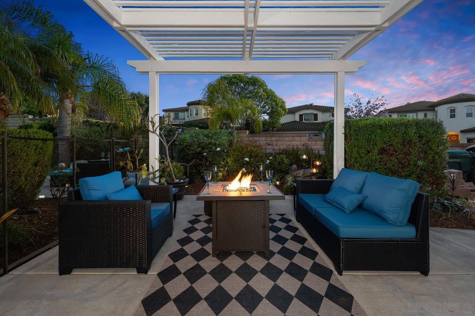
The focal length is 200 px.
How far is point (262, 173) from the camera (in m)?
2.470
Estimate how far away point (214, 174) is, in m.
2.445
